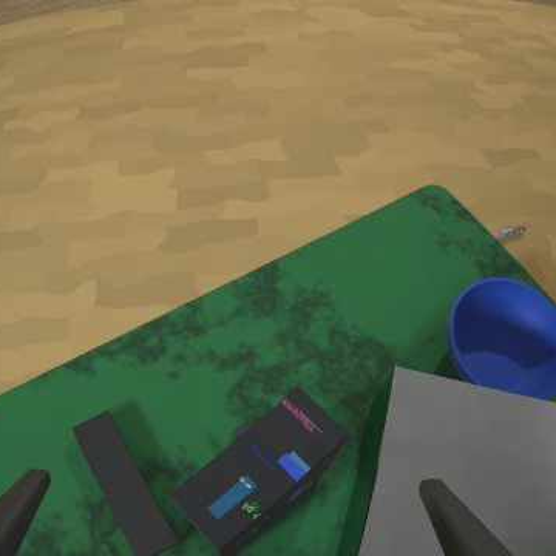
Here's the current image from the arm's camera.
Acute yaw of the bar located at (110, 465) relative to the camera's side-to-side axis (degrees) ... 56 deg
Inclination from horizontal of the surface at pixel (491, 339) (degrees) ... 0 deg
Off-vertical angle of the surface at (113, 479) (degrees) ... 90 deg
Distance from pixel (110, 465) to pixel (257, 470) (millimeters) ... 125 mm
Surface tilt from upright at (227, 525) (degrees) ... 90 deg
